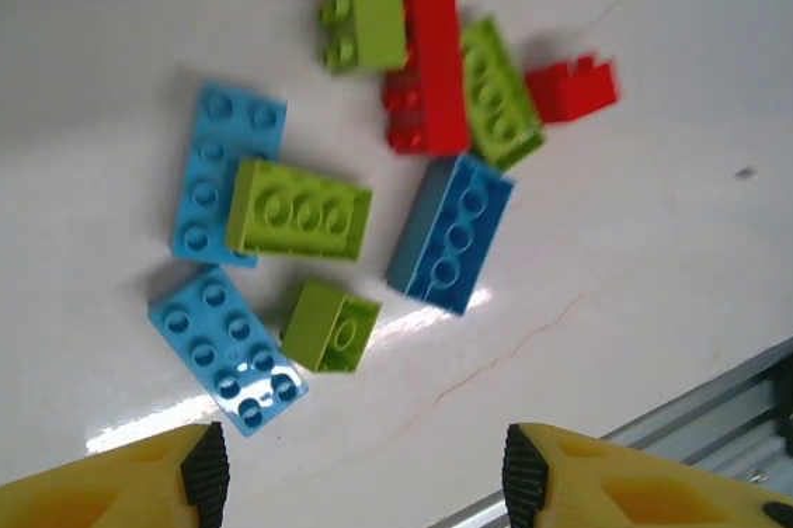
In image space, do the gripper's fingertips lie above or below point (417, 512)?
above
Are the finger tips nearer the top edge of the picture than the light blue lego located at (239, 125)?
no
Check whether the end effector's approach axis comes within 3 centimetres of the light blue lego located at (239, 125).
no
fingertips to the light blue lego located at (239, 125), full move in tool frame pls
4.4 centimetres to the left; 2.5 centimetres up; 12.8 centimetres forward
